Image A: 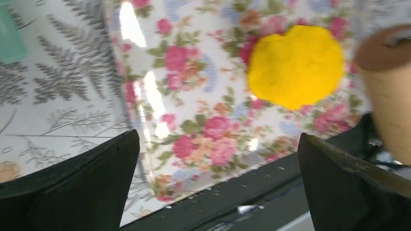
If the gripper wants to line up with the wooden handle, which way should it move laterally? right
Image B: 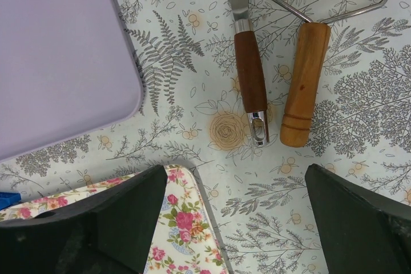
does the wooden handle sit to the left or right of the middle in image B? right
